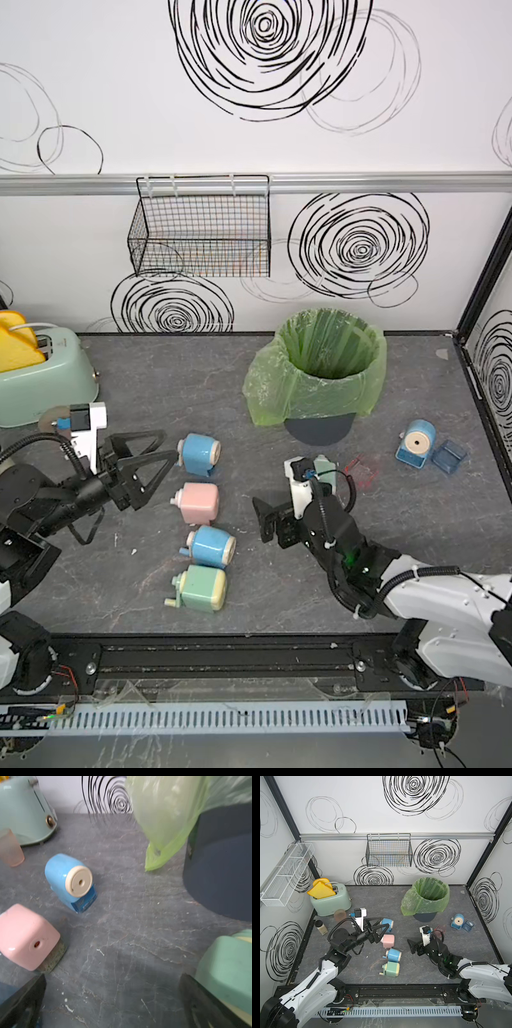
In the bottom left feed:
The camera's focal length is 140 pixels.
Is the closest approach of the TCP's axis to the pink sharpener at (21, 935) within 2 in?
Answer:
No.
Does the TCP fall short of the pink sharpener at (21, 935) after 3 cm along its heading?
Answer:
Yes.
